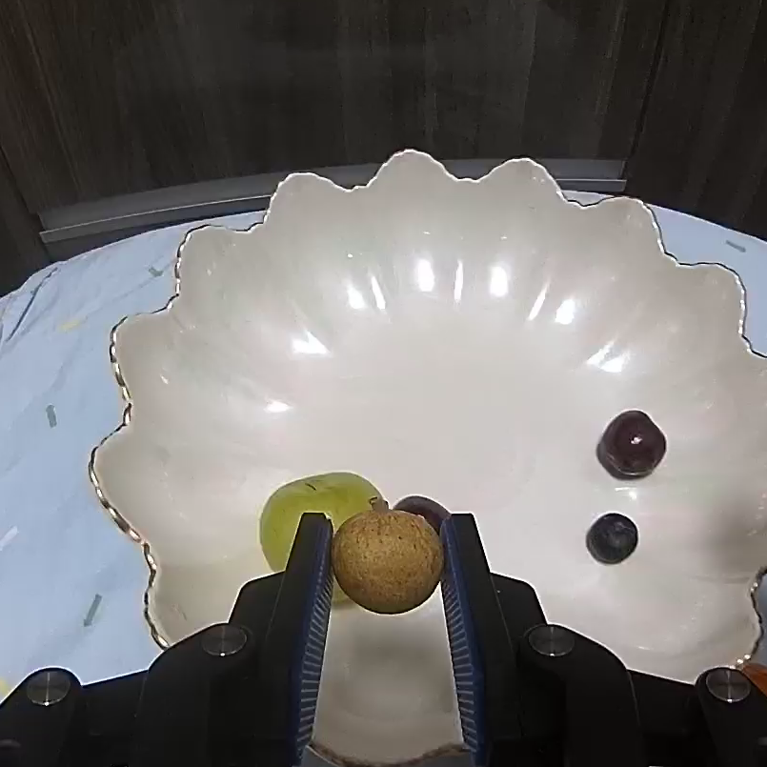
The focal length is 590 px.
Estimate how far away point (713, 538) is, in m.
0.205
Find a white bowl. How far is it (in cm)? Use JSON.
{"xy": [421, 331], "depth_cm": 30.0}
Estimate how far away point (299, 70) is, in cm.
41.4
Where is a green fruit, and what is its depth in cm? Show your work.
Location: (336, 494)
Opposite edges: (260, 543), (360, 476)
Size in the image = √((360 - 260)² + (543 - 476)²) = 120 px
Real size ≈ 4.3 cm
Depth = focal length · real size / size in the image = 590 · 4.3 / 120 = 21.1 cm
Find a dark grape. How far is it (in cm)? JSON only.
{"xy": [633, 442], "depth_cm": 23.7}
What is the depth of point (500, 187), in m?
0.294
